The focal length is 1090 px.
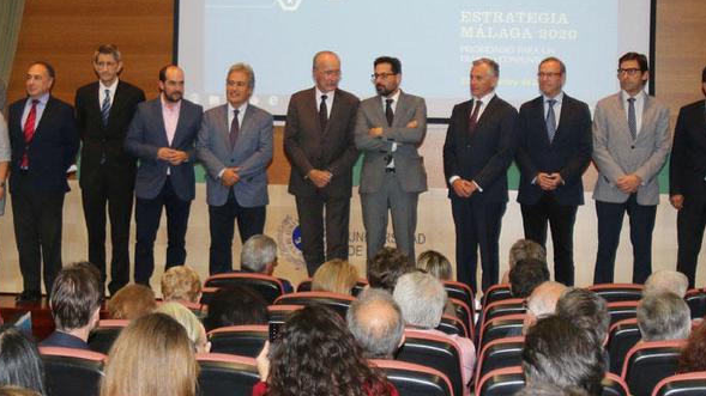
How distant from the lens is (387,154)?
7.13 metres

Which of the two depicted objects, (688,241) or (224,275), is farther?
(688,241)

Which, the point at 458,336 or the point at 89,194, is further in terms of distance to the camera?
the point at 89,194

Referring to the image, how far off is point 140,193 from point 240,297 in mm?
3223

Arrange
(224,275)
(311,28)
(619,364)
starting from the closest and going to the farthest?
(619,364) < (224,275) < (311,28)

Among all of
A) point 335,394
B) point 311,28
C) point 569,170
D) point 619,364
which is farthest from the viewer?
point 311,28

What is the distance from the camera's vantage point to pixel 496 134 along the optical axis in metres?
6.98

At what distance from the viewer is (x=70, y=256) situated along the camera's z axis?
26.1 feet

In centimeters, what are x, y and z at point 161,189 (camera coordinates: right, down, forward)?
(-124, -5, 705)

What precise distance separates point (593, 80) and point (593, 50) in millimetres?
218

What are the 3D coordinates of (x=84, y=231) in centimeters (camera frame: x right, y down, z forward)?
(-198, 25, 799)

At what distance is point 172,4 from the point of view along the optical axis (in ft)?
27.8

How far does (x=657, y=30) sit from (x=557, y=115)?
5.19 feet

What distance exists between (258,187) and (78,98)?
1.32 meters

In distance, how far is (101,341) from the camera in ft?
12.2

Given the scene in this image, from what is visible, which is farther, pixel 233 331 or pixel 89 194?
pixel 89 194

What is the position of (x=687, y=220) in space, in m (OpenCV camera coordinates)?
(2.10, 0.14, 6.93)

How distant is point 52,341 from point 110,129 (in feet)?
11.9

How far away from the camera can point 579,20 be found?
797cm

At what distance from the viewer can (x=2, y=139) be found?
6778 mm

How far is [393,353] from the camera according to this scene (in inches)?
135

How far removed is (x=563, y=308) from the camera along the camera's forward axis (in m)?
3.75

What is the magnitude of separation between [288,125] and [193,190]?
2.49ft
